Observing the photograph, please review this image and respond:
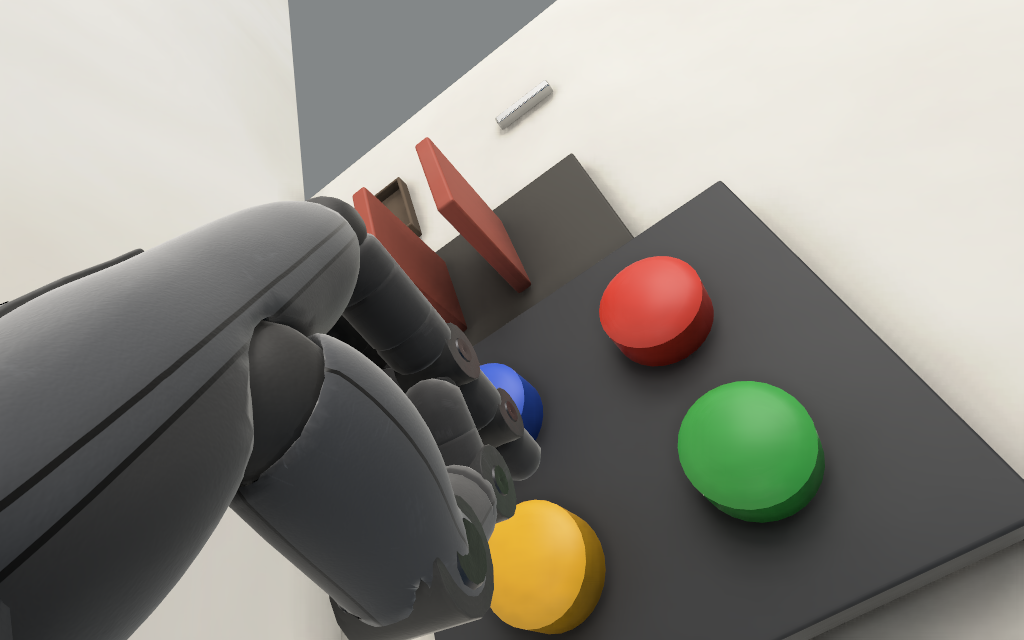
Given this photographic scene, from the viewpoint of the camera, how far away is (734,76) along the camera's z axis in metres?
0.43

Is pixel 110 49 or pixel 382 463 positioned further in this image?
pixel 110 49

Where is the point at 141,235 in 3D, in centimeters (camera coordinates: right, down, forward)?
(-27.1, -6.2, 42.1)

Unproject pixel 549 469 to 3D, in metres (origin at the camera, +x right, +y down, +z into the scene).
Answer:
(0.020, 0.080, 0.309)

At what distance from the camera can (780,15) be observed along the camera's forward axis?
0.44 meters

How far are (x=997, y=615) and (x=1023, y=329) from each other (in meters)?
0.12

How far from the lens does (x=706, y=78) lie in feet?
1.46

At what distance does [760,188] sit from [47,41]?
0.55 metres

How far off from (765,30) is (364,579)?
1.585ft

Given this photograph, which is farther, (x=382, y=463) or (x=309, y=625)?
(x=309, y=625)

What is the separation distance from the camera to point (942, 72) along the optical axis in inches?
13.45

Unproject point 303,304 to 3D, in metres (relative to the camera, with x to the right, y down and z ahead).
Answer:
(-0.035, -0.003, 0.096)

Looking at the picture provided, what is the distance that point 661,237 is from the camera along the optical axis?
347mm

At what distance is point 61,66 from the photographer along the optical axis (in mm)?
454

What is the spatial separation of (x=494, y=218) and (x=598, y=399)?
0.18 meters

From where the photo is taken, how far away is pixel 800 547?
0.23 m

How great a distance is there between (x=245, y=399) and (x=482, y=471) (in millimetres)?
70

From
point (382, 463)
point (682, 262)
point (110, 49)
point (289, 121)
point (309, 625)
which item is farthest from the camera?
point (289, 121)

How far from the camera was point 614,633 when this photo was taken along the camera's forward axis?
0.829ft

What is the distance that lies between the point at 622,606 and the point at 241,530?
0.758 ft

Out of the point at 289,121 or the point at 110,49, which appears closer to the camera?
the point at 110,49

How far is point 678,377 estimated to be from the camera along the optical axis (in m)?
0.30

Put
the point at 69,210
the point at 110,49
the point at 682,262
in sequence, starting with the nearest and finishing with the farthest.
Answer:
1. the point at 682,262
2. the point at 69,210
3. the point at 110,49
